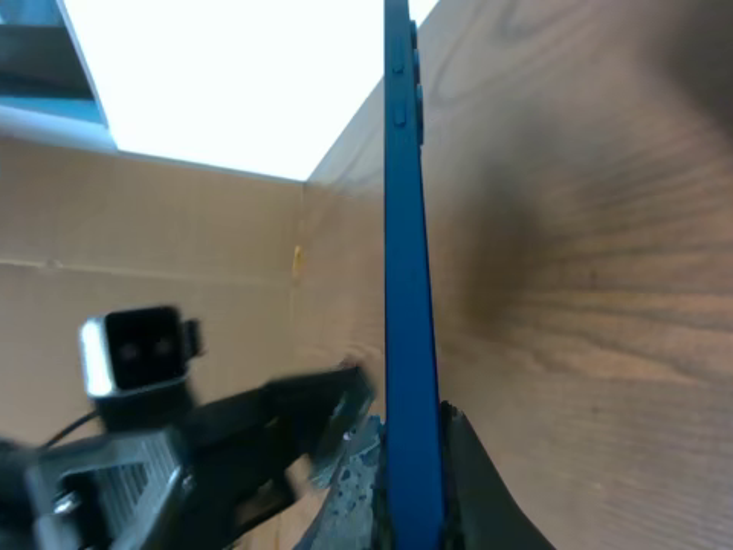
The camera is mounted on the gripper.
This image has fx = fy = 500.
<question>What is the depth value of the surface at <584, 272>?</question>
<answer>Somewhere near 257 millimeters.</answer>
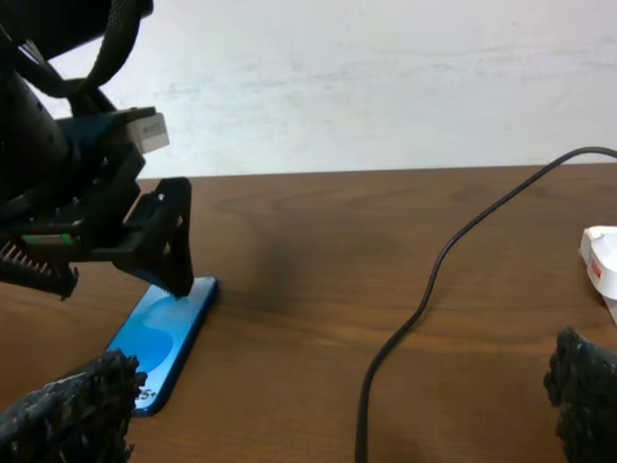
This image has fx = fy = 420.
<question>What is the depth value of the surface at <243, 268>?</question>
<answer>Somewhere near 456 millimeters.</answer>
